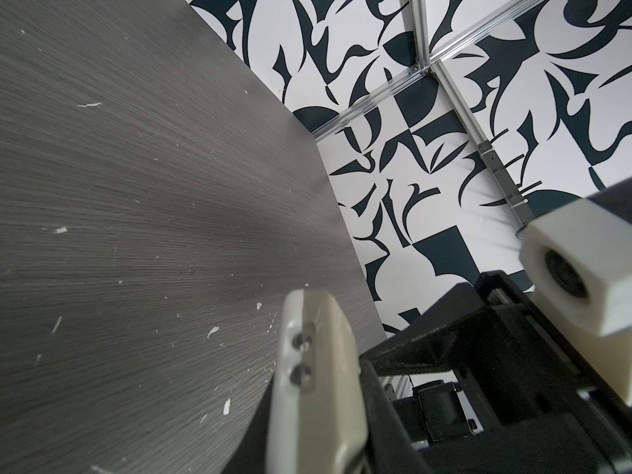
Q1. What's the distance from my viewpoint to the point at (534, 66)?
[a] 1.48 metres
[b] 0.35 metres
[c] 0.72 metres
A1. c

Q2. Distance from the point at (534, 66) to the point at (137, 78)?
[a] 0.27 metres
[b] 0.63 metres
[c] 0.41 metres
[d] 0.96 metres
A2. d

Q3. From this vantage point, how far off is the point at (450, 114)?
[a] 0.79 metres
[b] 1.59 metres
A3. a

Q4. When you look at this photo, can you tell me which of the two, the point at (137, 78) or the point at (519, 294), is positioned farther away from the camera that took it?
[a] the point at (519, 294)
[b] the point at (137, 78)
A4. b

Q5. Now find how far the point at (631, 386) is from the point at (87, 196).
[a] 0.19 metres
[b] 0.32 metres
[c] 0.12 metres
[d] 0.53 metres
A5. b

